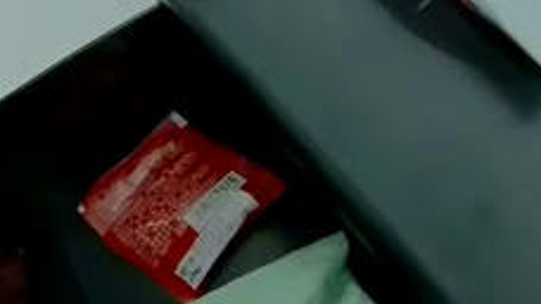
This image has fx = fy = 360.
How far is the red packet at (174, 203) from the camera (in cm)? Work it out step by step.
True size ~ 5.7 cm
Edge pixels: (127, 259), (225, 145)
Size in pixels = sqrt((225 - 127)**2 + (259 - 145)**2) = 150 px
Depth = focal length * true size / size in pixels = 360 * 5.7 / 150 = 13.7 cm
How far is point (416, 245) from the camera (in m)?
0.068
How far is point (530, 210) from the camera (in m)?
0.067
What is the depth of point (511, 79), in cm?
8.3
